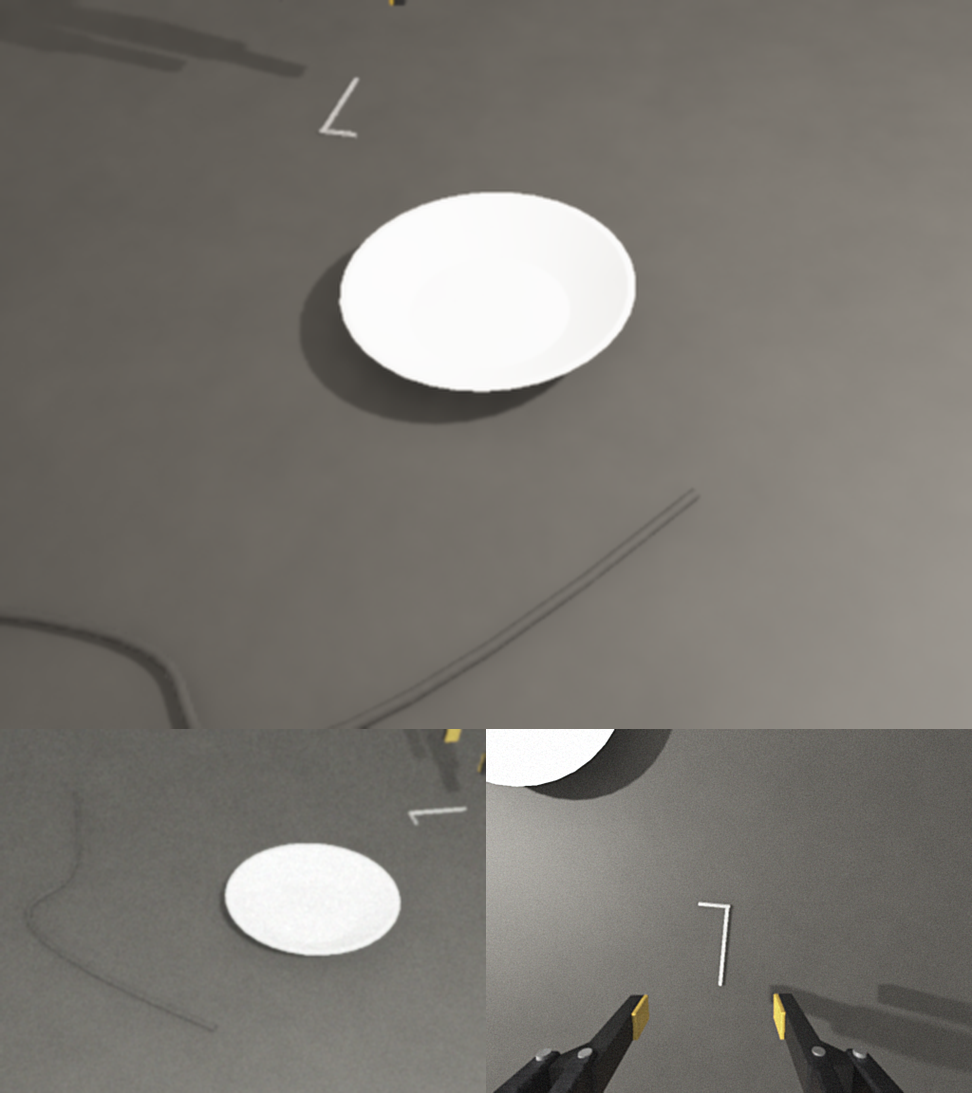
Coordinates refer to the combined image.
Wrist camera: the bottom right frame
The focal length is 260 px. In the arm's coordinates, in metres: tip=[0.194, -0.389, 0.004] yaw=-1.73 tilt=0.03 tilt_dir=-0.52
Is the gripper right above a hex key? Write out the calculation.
Hex key: pixel (724, 934)
Going straight down, the gripper lands at: (716, 964)
Gap right in the picture ≈ 0.007 m
Gap up in the picture ≈ 0.026 m
Picture right, in the arm's axes = (cos(yaw), sin(yaw)) = (cos(-1.73), sin(-1.73)) = (-0.159, -0.987)
Picture up, in the arm's axes = (-sin(yaw), cos(yaw)) = (0.987, -0.159)
Move = gap right × picture right + gap up × picture up = 0.007 × (-0.159, -0.987) + 0.026 × (0.987, -0.159) = (0.025, -0.011) m
New position = tip + move = (0.194, -0.389) + (0.025, -0.011) = (0.219, -0.400) m
Distance to move = √(0.025² + (-0.011)²) = 0.027 m
Lined up (within 0.02 m)? 0.027 ≥ 0.02, so no
